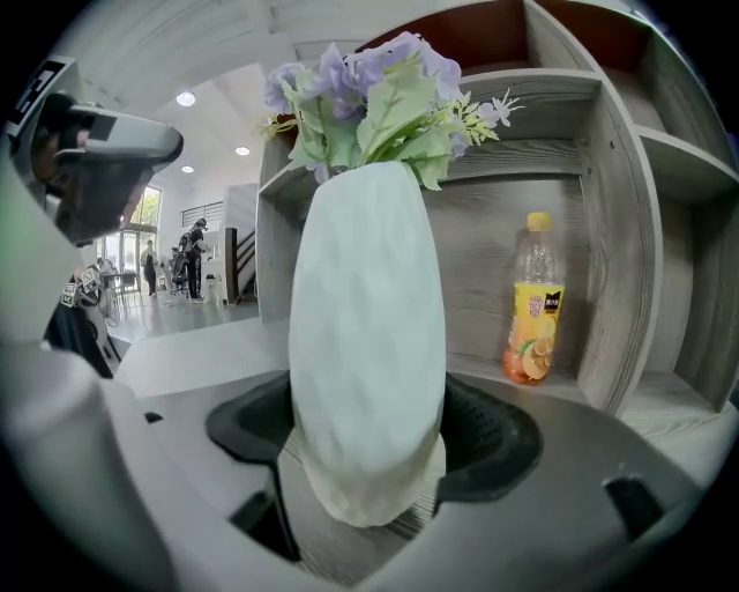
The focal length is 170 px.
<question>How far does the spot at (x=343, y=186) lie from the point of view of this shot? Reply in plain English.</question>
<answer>The distance from the camera to the spot at (x=343, y=186) is 6.7 cm.</answer>
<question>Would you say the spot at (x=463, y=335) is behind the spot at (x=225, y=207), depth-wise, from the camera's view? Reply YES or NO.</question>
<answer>NO</answer>
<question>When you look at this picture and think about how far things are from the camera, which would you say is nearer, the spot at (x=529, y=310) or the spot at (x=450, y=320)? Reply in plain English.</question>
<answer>Of the spot at (x=529, y=310) and the spot at (x=450, y=320), the lower depth value goes to the spot at (x=529, y=310).</answer>
